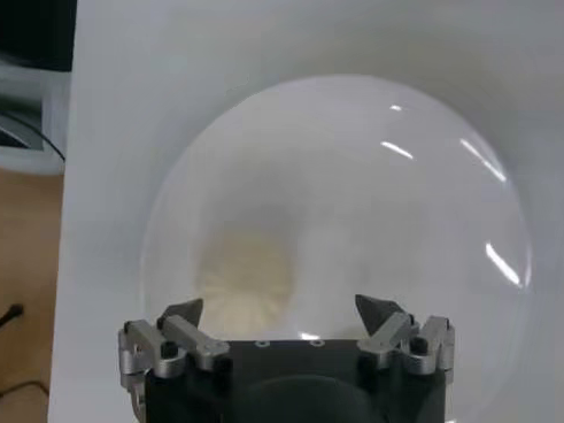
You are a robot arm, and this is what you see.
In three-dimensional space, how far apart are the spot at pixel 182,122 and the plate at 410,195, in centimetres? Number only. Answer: 19.7
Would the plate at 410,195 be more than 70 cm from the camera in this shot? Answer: No.
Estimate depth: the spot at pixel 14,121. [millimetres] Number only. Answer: 775
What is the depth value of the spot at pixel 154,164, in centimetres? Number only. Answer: 30.5
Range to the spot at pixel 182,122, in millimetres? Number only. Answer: 305
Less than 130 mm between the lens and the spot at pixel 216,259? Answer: No.
